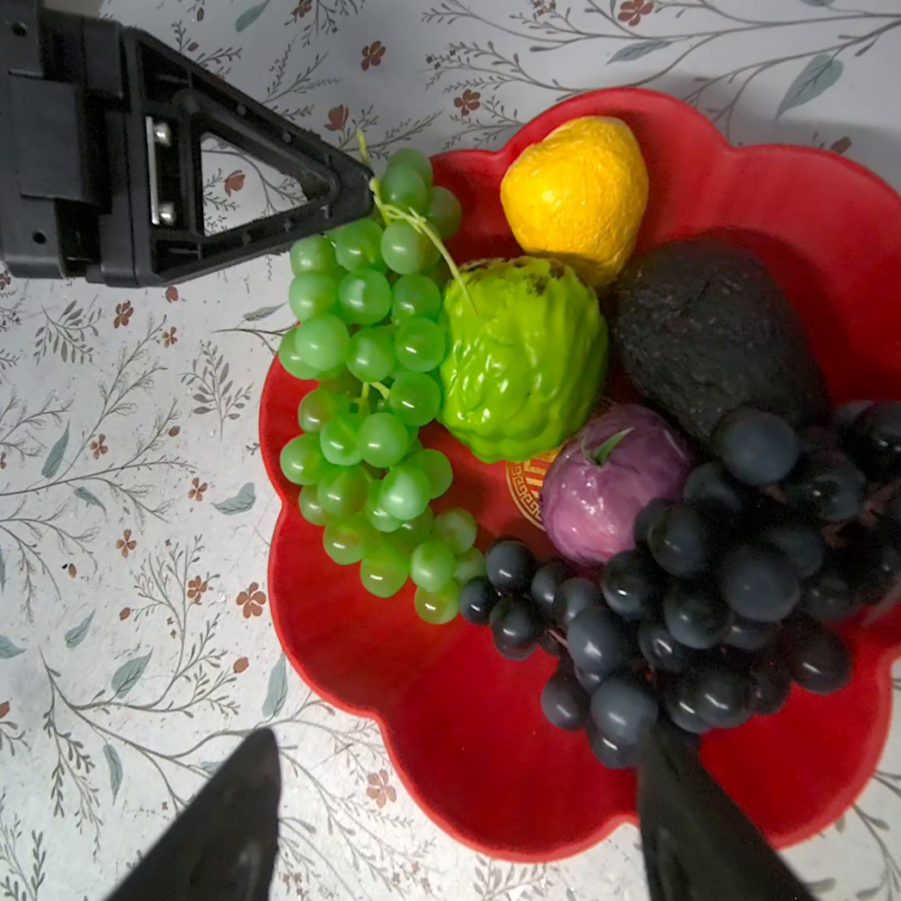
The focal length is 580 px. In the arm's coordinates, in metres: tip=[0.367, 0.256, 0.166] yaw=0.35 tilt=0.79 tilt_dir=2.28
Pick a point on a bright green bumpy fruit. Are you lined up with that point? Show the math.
Bright green bumpy fruit: pixel (523, 367)
Spot straight below the gripper: (558, 685)
Error right in the picture: about -0.005 m
Error up in the picture: about 0.093 m
Picture right, in the arm's axes = (cos(yaw), sin(yaw)) = (cos(0.35), sin(0.35)) = (0.939, 0.343)
Picture up, in the arm's axes = (-sin(yaw), cos(yaw)) = (-0.343, 0.939)
Move = error right * picture right + error up * picture up = -0.005 * (0.939, 0.343) + 0.093 * (-0.343, 0.939) = (-0.037, 0.086) m
New position = tip + move = (0.367, 0.256) + (-0.037, 0.086) = (0.330, 0.342) m
Distance to move = sqrt((-0.037)^2 + 0.086^2) = 0.094 m
Lined up (within 0.02 m)? 0.094 >= 0.02, so no
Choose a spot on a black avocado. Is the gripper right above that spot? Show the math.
Black avocado: pixel (701, 321)
Spot straight below the gripper: (558, 685)
Error right in the picture: about 0.053 m
Error up in the picture: about 0.106 m
Picture right, in the arm's axes = (cos(yaw), sin(yaw)) = (cos(0.35), sin(0.35)) = (0.939, 0.343)
Picture up, in the arm's axes = (-sin(yaw), cos(yaw)) = (-0.343, 0.939)
Move = error right * picture right + error up * picture up = 0.053 * (0.939, 0.343) + 0.106 * (-0.343, 0.939) = (0.013, 0.118) m
New position = tip + move = (0.367, 0.256) + (0.013, 0.118) = (0.380, 0.374) m
Distance to move = sqrt(0.013^2 + 0.118^2) = 0.119 m
Lined up (within 0.02 m)? 0.119 >= 0.02, so no
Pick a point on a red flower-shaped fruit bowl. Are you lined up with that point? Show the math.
Red flower-shaped fruit bowl: pixel (512, 783)
Spot straight below the gripper: (558, 685)
Error right in the picture: about -0.023 m
Error up in the picture: about -0.035 m
Picture right, in the arm's axes = (cos(yaw), sin(yaw)) = (cos(0.35), sin(0.35)) = (0.939, 0.343)
Picture up, in the arm's axes = (-sin(yaw), cos(yaw)) = (-0.343, 0.939)
Move = error right * picture right + error up * picture up = -0.023 * (0.939, 0.343) + (-0.035) * (-0.343, 0.939) = (-0.010, -0.041) m
New position = tip + move = (0.367, 0.256) + (-0.010, -0.041) = (0.357, 0.215) m
Distance to move = sqrt((-0.010)^2 + (-0.041)^2) = 0.042 m
Lined up (within 0.02 m)? 0.042 >= 0.02, so no
